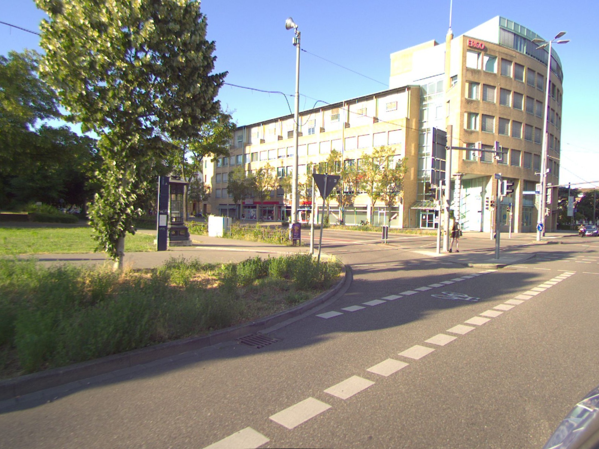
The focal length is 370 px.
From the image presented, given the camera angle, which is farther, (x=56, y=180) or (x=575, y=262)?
(x=56, y=180)

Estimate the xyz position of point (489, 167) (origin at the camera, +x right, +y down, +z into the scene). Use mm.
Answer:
(22877, -6572, 45316)

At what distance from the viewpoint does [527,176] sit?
4883 cm

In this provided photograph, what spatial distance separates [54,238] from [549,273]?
19.8 metres

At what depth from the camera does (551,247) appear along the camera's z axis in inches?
856

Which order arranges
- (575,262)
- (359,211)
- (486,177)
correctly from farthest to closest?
1. (359,211)
2. (486,177)
3. (575,262)

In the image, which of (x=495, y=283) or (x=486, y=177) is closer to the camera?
(x=495, y=283)

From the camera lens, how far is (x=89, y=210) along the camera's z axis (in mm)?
7730

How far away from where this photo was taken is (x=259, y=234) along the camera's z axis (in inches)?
931

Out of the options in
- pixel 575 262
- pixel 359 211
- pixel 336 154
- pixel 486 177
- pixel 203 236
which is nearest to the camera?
pixel 575 262

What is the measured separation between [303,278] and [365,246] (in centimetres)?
1408

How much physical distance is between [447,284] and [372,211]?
160ft

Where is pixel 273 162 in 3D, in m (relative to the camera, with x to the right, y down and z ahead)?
(-5.16, -11.85, 73.23)

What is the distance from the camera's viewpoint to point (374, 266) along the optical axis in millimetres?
12676

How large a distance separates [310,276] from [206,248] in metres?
9.38

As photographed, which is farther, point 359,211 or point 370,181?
point 359,211

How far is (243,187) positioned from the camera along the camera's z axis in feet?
240

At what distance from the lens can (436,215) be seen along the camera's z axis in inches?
2126

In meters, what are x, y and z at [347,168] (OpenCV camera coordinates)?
(7.27, -8.20, 56.62)

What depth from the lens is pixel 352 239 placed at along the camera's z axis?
27.1 metres

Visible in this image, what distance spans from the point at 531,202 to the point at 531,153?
246 inches

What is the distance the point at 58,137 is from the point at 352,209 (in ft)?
143

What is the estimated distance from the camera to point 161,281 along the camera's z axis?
7306 millimetres
